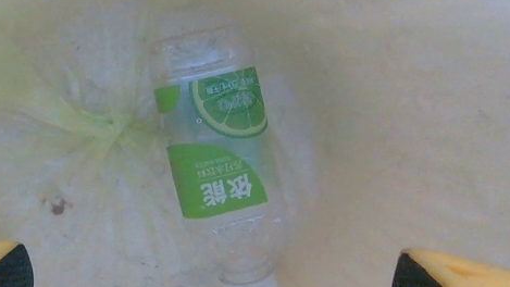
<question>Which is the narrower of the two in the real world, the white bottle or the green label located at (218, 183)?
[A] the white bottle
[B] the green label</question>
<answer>B</answer>
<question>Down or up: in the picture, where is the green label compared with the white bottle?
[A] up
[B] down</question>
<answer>B</answer>
